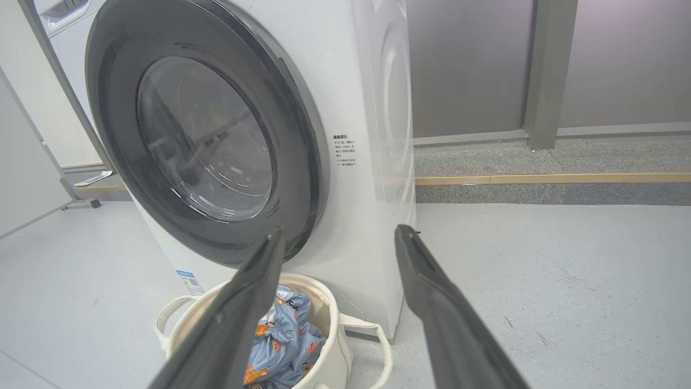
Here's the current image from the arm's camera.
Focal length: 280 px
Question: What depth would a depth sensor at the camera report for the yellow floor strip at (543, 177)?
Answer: 37.5 in

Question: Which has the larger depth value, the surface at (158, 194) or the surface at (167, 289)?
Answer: the surface at (167, 289)

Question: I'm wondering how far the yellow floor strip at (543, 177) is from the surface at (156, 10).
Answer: 44.5 in

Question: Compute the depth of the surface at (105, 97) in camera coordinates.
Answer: 19.3 in

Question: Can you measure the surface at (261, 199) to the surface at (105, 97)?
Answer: 13.6 in

